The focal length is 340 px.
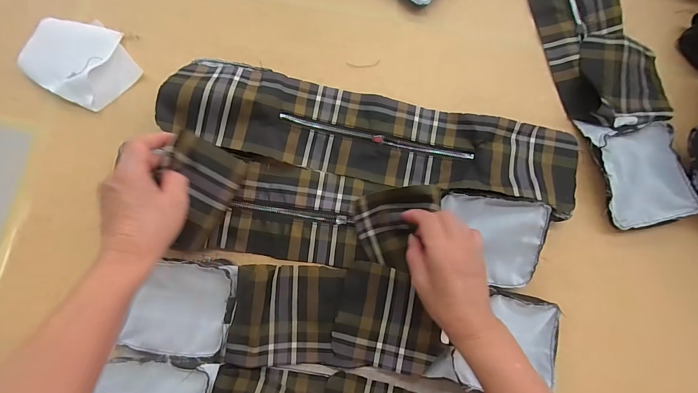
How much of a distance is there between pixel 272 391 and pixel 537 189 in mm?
406

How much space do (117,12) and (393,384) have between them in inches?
24.66

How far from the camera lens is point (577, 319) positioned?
0.435m

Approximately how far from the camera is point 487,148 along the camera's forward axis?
1.447 ft

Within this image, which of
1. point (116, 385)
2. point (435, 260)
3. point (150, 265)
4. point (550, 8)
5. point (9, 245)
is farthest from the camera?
point (550, 8)

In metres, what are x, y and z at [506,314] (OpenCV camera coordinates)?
(0.194, 0.145, 0.414)

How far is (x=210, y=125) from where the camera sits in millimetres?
421

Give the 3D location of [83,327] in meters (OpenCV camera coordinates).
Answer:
(-0.200, 0.099, 0.253)

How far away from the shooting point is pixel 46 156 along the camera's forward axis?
1.441 ft

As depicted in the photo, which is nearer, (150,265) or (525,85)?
(150,265)

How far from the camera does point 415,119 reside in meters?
0.457

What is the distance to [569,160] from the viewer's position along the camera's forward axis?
0.445 m

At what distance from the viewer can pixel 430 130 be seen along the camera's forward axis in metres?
0.457

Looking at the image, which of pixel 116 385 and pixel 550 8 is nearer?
pixel 116 385

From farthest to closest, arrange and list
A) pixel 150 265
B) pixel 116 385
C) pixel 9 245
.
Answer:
pixel 9 245 > pixel 116 385 > pixel 150 265

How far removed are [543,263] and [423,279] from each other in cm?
19.7

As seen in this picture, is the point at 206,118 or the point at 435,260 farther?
the point at 206,118

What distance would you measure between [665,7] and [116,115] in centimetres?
80.1

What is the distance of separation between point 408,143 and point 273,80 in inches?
7.76

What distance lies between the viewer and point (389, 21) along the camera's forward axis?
0.477 m

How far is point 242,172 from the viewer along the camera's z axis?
397 mm

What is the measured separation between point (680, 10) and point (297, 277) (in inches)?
26.13

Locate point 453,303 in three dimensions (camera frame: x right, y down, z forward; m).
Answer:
(0.102, 0.104, 0.327)
